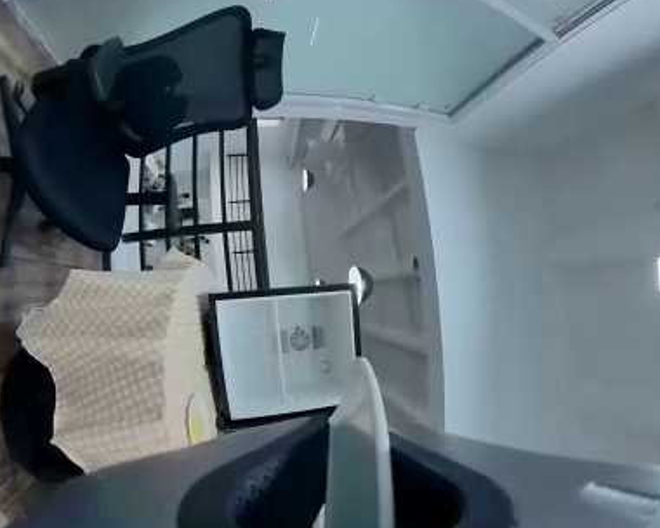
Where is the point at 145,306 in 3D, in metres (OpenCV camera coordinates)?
(-0.409, 0.085, 0.513)

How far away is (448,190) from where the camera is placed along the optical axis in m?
1.917

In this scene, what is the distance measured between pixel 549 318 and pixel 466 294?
1203mm

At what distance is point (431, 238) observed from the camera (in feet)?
5.963

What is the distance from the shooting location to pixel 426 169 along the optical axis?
186.5 cm

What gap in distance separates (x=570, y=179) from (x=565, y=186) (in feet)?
0.292

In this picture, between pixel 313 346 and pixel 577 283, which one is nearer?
pixel 313 346

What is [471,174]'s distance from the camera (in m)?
2.022

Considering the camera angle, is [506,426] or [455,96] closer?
[455,96]

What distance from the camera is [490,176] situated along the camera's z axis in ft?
6.869

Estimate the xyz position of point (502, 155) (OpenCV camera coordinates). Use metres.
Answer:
(1.620, -1.075, 2.161)

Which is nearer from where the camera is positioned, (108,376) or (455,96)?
(108,376)

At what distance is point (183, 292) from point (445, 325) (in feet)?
5.605

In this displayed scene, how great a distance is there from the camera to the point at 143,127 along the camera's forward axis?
0.862m

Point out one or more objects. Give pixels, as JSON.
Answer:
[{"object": "plate", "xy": [362, 457]}]

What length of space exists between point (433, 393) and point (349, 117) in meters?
2.133

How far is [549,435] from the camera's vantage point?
6.330 ft

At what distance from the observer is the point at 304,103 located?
1.501 metres
